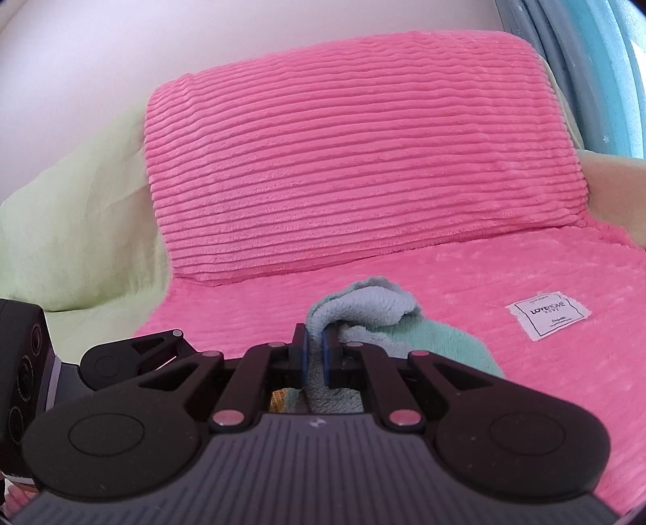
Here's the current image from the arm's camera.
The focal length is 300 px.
> Depth to the surface at (452, 143), please. (Unit: centimetres)
52
> Estimate the distance between the camera and the surface at (172, 374). (Unit: centimetres)
8
> At what distance from the camera does the surface at (383, 372) appear in centimetres?
8
> Depth check: is the surface at (467, 496) in front of the surface at (529, 150) from the camera's point of view? Yes or no?
Yes.
> Is the surface at (340, 492) or the surface at (442, 155) the nearer one?
surface at (340, 492)
